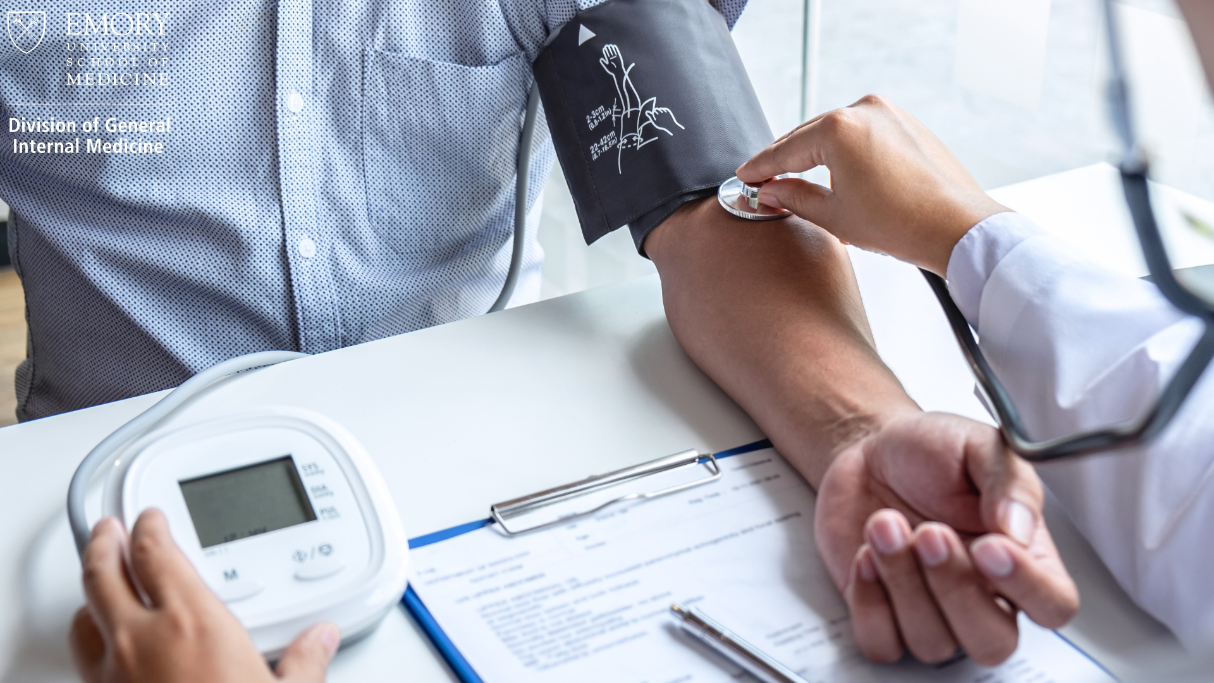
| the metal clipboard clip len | 107 mm |
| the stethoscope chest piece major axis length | 44 mm |
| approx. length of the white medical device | 139 mm |
